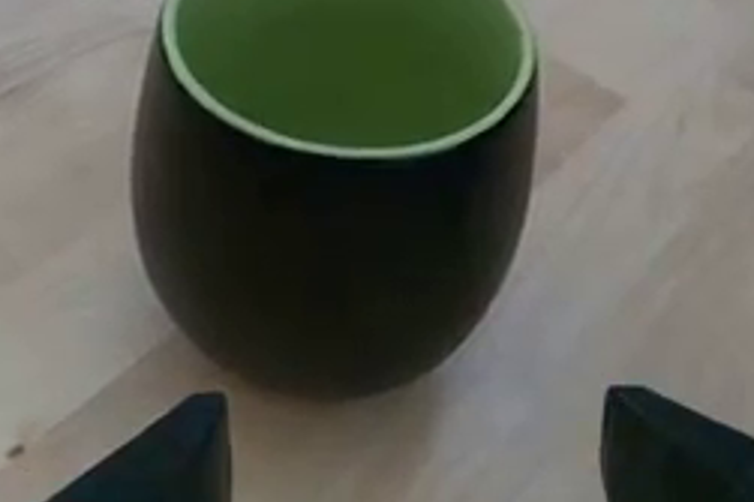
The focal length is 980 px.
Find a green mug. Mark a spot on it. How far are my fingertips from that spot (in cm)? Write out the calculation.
Where the fingertips would meet: at (410, 421), depth: about 11.0 cm
Green mug: at (334, 13), depth: about 25.5 cm
Forward = object depth - fingertip depth = 25.5 - 11.0 = 14.5 cm
Right of the fingertips: about -0.6 cm
Down from the fingertips: about -8.1 cm
Total distance = sqrt(forward^2 + right^2 + down^2) = sqrt(14.5^2 + (-0.6)^2 + (-8.1)^2) = 16.6 cm
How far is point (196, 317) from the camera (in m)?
0.246
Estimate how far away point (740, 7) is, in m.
0.428
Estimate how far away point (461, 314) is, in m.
0.239
